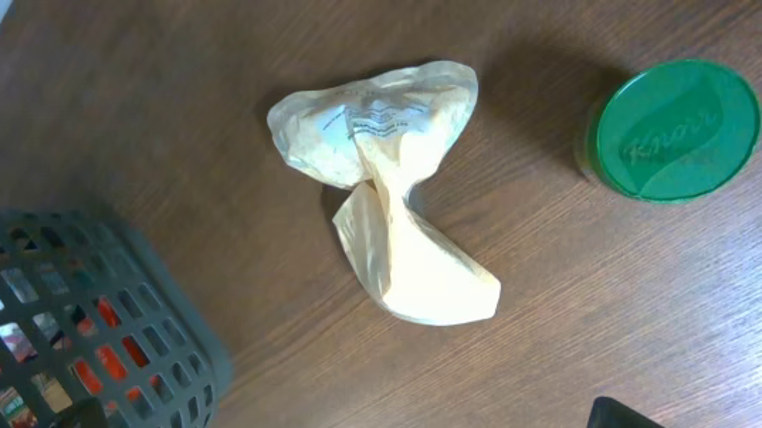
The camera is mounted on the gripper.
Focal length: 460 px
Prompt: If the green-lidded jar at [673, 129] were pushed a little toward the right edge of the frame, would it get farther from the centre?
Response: yes

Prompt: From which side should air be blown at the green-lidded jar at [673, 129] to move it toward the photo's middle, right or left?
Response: right

